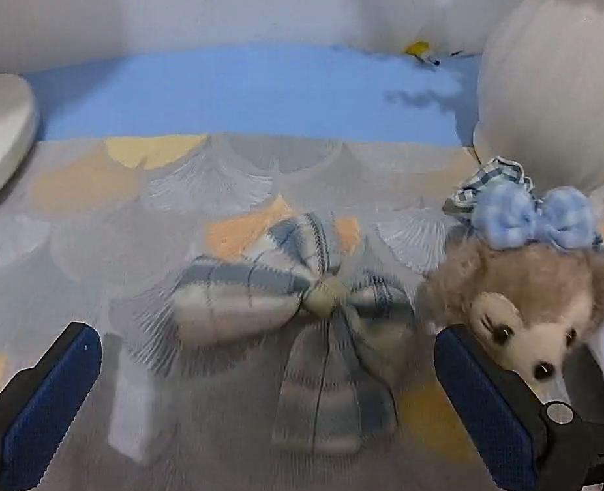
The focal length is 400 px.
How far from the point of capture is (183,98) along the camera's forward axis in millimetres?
214

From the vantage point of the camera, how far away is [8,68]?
0.222 meters

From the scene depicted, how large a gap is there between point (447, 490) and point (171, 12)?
0.960 ft

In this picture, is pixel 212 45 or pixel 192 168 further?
pixel 212 45

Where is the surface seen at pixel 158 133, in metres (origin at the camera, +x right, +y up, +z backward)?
(-0.074, 0.058, -0.194)

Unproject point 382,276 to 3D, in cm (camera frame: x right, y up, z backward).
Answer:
(3.0, -1.2, -14.5)

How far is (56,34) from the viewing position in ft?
0.701

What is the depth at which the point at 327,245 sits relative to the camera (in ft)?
0.441

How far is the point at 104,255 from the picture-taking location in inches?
5.69

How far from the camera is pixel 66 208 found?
15.9 centimetres

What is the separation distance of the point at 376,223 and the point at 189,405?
9.7 cm

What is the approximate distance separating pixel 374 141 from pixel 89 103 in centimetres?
17.0

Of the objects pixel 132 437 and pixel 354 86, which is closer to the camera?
pixel 132 437

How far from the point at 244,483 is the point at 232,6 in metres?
0.262

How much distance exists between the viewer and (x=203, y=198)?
167 mm

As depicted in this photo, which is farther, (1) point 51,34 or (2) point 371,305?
(1) point 51,34

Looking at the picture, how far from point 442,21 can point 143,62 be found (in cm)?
22.1

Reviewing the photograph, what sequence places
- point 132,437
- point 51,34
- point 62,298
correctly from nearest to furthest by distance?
1. point 132,437
2. point 62,298
3. point 51,34

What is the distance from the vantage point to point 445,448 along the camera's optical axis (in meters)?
0.114

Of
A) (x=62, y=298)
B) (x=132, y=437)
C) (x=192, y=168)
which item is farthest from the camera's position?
(x=192, y=168)

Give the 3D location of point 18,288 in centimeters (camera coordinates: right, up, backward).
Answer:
(-11.1, -2.0, -13.0)

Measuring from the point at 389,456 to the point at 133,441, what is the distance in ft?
0.259

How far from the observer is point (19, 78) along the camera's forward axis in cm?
19.6
